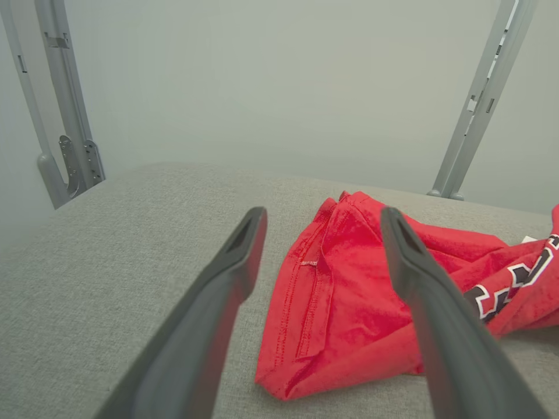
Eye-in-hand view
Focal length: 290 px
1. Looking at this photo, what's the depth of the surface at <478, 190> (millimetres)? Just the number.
736
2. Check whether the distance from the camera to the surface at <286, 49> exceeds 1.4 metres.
No
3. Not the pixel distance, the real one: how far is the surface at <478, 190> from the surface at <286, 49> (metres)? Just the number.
0.632
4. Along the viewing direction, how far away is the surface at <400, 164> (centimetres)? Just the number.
73.2
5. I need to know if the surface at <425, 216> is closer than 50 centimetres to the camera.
Yes
